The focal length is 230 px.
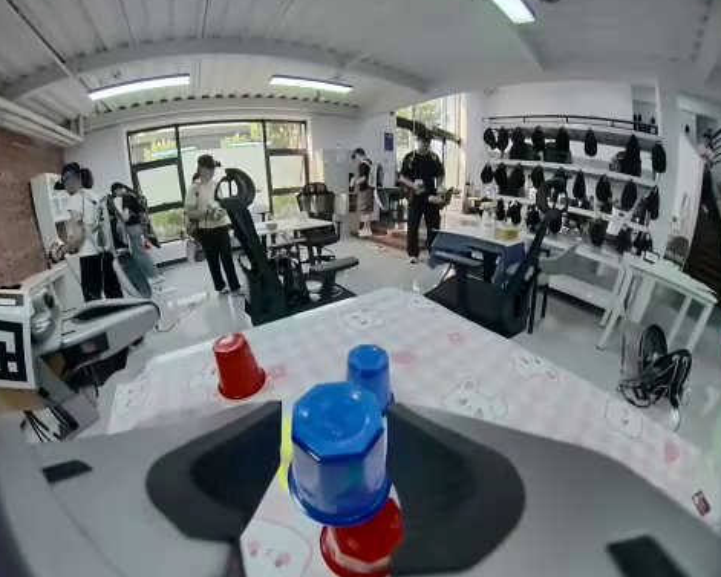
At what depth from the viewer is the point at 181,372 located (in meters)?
0.307

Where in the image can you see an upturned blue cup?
(337,446)

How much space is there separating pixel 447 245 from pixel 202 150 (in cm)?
441.8

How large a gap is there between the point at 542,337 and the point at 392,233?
3.346 metres

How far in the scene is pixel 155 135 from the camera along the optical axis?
2.685 m

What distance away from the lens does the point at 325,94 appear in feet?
11.699

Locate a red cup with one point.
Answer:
(366, 544)

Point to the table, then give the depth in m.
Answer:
(492,381), 0.321 m

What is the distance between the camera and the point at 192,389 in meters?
0.279

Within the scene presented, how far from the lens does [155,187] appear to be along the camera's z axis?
3.006 metres

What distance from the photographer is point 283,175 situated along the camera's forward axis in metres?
4.348

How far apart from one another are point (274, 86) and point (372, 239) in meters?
3.323

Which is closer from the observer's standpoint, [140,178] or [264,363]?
[264,363]

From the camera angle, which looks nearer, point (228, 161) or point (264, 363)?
point (264, 363)

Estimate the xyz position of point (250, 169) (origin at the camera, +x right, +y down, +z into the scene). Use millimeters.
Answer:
(-2106, -2370, 3919)

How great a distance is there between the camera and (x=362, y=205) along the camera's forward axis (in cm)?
468.5

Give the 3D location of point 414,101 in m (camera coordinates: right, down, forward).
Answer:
(1.034, -3.290, 3.466)

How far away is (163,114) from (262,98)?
1.784 metres

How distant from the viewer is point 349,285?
8.920 feet

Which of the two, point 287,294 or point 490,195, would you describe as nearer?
point 287,294
